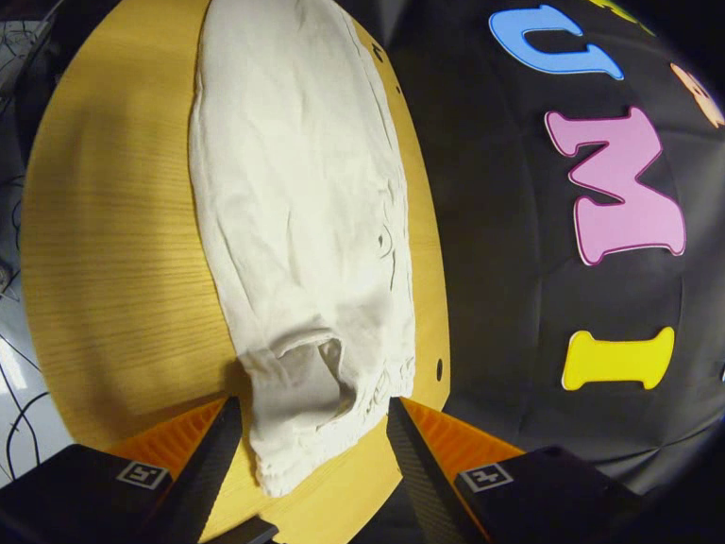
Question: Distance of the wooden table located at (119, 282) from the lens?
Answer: 0.103 meters

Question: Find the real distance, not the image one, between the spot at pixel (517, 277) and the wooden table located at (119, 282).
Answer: 0.768 meters

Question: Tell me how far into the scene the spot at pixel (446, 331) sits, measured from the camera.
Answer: 0.752 meters

